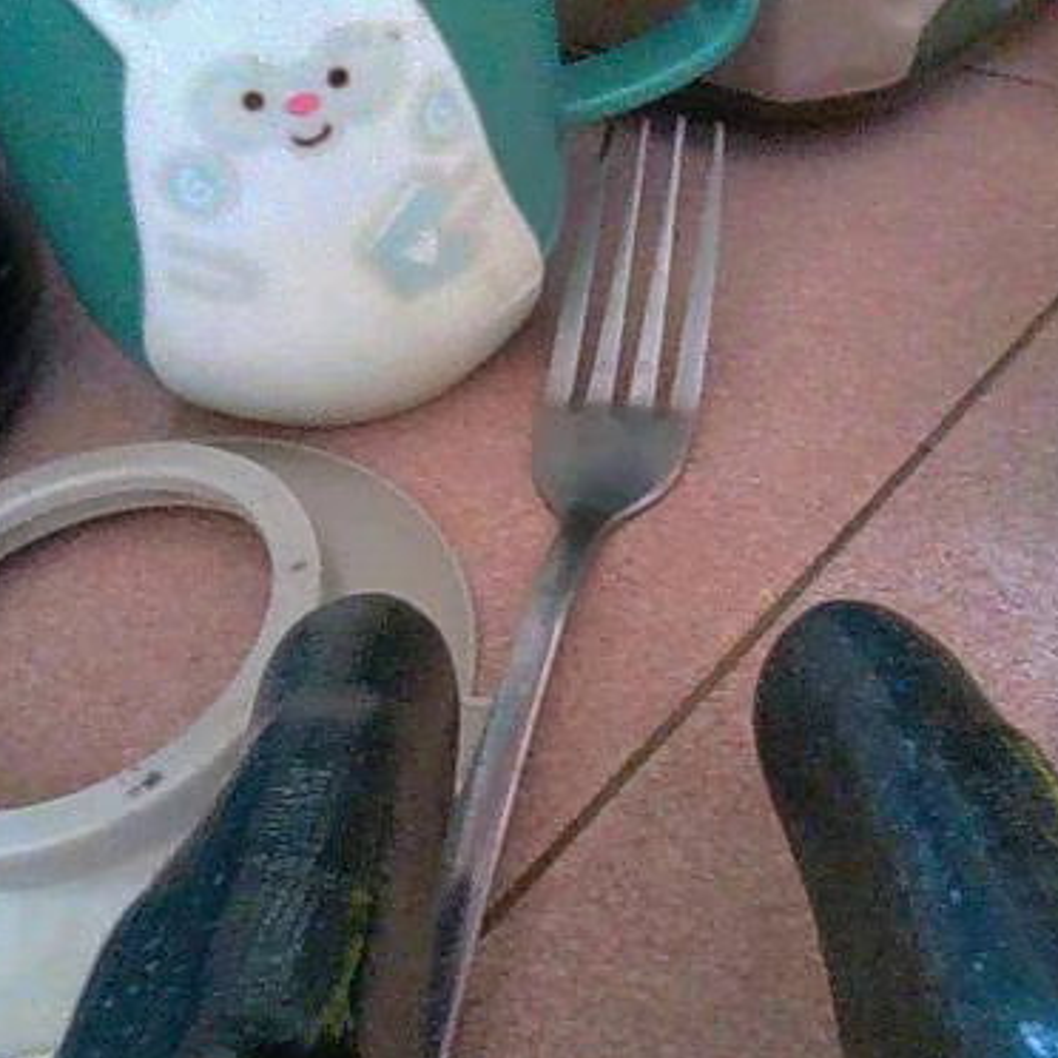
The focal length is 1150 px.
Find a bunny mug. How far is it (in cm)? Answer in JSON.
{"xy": [282, 120], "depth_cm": 12.6}
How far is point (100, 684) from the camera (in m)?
0.15
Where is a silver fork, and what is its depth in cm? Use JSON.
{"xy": [610, 447], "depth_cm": 16.8}
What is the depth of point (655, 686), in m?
0.14
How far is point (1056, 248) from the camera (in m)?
0.19
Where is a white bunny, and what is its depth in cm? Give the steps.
Position in the image: (339, 248)
Edge pixels: (129, 178), (458, 77)
Span in the image = √((458 - 129)² + (178 - 77)²) = 344 px
Physical span ≈ 4.0 cm
Distance from the camera = focal length × physical span / span in the image = 1150 × 4.0 / 344 = 13.4 cm
